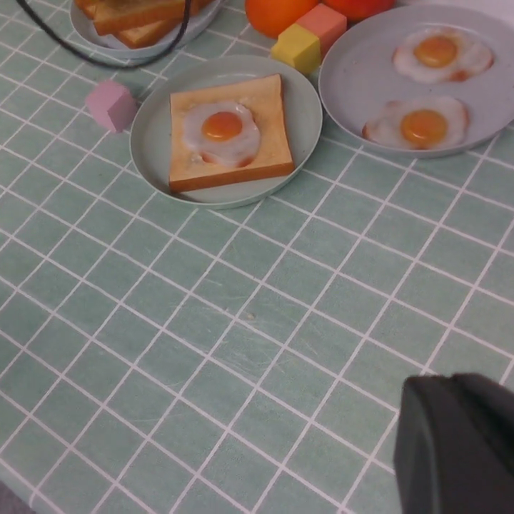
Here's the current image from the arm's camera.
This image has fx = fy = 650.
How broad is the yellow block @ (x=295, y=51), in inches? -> 1.9 in.
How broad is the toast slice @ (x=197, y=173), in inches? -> 4.3 in.
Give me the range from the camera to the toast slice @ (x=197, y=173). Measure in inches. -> 23.4 in.
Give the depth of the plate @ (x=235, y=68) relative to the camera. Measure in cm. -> 66.7 cm.
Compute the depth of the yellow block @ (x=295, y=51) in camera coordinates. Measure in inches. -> 24.7 in.
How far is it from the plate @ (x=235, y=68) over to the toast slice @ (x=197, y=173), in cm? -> 14.4 cm.
